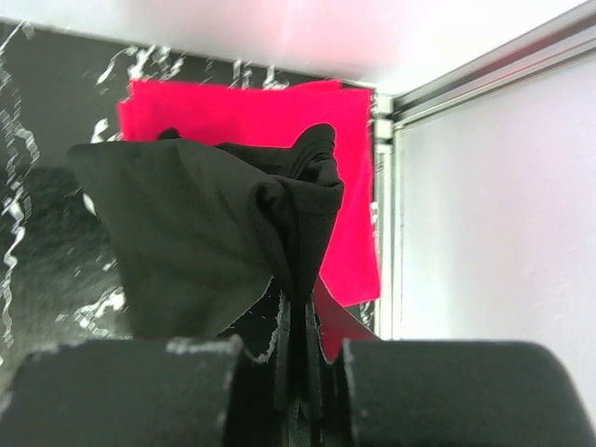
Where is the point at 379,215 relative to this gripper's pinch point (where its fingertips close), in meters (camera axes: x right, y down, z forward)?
(0.094, -0.034, 0.285)

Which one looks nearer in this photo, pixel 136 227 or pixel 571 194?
pixel 136 227

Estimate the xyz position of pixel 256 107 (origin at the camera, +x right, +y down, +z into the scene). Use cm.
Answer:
(-4.2, -11.1, 33.6)

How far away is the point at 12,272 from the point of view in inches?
11.09

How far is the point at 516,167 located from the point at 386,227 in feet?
0.513

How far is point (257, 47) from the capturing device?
32.6 cm

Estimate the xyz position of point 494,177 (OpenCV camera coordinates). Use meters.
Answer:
(0.184, -0.048, 0.345)

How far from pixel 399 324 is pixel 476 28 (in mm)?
312

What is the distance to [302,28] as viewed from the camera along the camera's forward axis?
0.291 meters

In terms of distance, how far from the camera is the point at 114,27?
29.4 cm

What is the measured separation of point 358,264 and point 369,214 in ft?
0.172

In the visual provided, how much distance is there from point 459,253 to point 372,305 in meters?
0.109

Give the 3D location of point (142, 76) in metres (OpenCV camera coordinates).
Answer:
(-0.140, -0.133, 0.318)

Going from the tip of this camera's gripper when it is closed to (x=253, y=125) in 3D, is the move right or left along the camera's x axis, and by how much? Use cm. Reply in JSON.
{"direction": "left", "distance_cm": 4.2}

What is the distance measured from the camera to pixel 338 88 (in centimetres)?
36.4

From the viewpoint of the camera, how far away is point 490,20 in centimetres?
27.6

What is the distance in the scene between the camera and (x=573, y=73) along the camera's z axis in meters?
0.277

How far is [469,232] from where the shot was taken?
0.372m

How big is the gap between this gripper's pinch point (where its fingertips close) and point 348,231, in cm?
22.3

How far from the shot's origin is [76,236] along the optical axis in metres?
0.298

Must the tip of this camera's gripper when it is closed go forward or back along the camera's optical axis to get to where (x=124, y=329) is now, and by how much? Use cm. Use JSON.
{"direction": "forward", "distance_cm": 16.2}

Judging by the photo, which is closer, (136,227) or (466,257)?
(136,227)

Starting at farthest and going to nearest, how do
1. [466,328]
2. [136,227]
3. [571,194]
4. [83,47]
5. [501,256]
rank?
[466,328] → [501,256] → [83,47] → [571,194] → [136,227]

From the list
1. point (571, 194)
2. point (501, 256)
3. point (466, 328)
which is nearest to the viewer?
point (571, 194)

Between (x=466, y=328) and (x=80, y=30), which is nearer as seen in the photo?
(x=80, y=30)

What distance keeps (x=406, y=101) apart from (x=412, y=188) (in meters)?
0.103

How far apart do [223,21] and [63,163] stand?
173 millimetres
